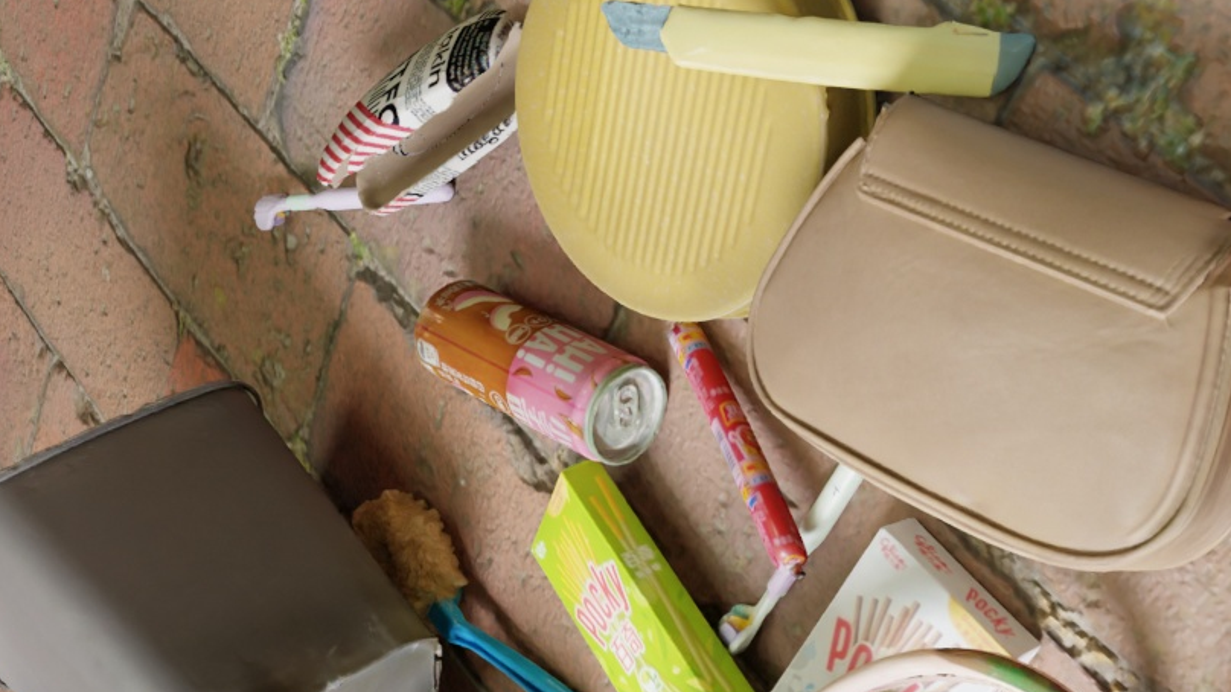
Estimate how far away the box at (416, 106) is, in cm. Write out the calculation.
Opposite edges: (318, 179), (510, 11)
Real span ≈ 14.3 cm
Span in the image = √((510 - 318)² + (179 - 11)²) = 255 px
Focal length ≈ 1400 px
Distance from the camera = focal length · real span / span in the image = 1400 · 14.3 / 255 = 78.5 cm
